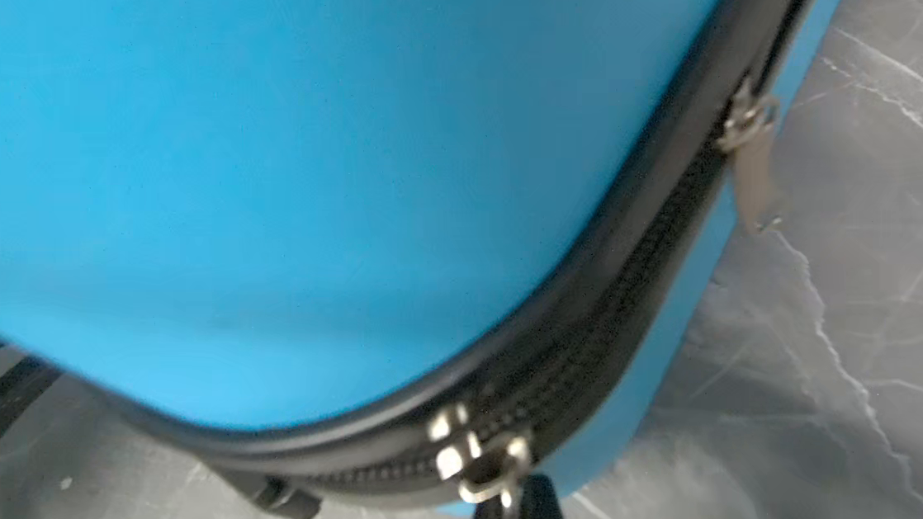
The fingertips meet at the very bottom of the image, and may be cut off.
Current distance from fingertips to the metal zip slider seen at (743, 144)?
[A] 16.7 centimetres [B] 7.8 centimetres
[B] 7.8 centimetres
